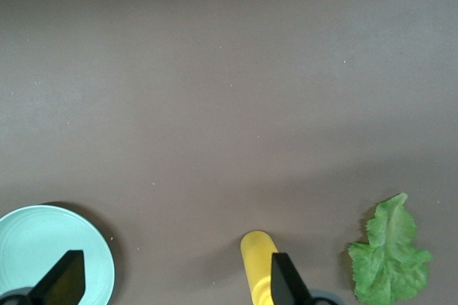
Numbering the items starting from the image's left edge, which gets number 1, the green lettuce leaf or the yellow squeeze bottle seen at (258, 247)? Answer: the yellow squeeze bottle
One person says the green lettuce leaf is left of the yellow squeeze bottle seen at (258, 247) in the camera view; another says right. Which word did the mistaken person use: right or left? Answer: left
